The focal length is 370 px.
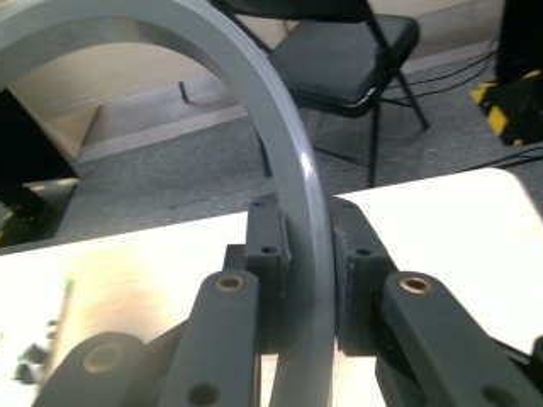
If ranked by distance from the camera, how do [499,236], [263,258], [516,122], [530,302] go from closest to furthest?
[263,258] < [530,302] < [499,236] < [516,122]

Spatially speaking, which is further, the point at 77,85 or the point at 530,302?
the point at 77,85

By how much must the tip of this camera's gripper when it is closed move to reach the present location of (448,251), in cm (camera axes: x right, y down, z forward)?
(16.4, 4.1, 24.6)

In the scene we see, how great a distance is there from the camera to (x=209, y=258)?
1.416 feet

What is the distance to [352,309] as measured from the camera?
0.077m

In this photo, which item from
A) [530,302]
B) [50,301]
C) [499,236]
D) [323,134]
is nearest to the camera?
[530,302]

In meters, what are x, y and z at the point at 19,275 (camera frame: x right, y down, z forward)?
(-0.349, 0.100, 0.502)

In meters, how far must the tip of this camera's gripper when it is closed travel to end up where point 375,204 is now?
0.322

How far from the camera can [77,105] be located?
63.25 inches

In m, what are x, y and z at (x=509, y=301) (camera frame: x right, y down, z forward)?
(0.205, 0.084, 0.318)

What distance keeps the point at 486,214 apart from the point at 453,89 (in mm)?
1230

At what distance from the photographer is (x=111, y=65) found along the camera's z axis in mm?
1461

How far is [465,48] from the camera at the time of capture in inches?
60.54

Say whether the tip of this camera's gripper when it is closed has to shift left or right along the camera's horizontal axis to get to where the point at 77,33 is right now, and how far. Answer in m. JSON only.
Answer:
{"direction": "left", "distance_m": 0.086}

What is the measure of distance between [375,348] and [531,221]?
1.183 feet

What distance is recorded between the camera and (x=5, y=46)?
145 millimetres

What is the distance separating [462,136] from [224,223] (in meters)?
1.097

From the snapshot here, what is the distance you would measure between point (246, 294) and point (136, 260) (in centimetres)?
43.1

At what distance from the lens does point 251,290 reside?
0.067 metres

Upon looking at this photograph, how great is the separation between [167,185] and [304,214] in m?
1.510

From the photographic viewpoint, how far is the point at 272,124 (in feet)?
0.307

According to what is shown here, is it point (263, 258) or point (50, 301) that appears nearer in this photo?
point (263, 258)

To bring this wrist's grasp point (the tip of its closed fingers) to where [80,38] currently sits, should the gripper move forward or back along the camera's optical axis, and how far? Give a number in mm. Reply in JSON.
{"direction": "forward", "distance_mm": 38}

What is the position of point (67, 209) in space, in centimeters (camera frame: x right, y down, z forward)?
(-90.8, 2.7, 161.9)

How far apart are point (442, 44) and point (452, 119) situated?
0.476m

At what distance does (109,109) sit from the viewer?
80.69 inches

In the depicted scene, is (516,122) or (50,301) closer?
(50,301)
